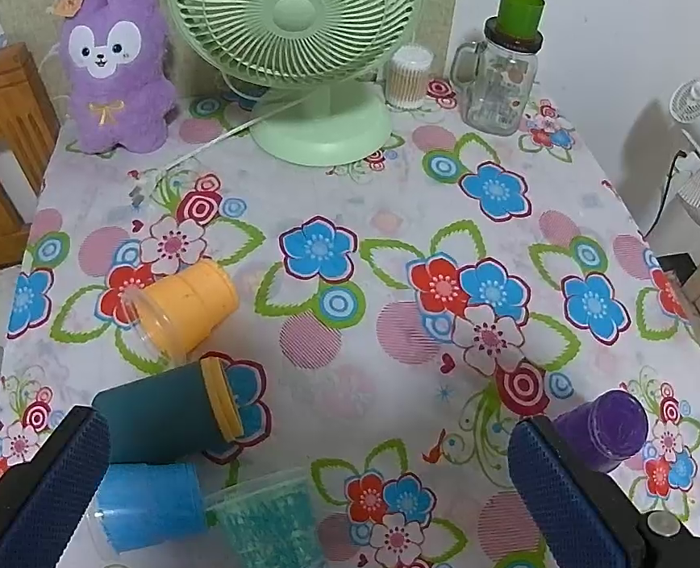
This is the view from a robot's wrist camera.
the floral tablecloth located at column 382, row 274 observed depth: 473 mm.
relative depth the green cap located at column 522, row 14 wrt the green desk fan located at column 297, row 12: 126 mm.
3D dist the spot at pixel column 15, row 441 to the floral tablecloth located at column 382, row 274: 377 mm.
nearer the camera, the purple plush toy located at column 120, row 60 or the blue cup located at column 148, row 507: The blue cup.
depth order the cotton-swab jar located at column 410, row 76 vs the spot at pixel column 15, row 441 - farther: The cotton-swab jar located at column 410, row 76.
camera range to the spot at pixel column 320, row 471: 366 mm.
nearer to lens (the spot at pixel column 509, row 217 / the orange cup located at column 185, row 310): The orange cup located at column 185, row 310.
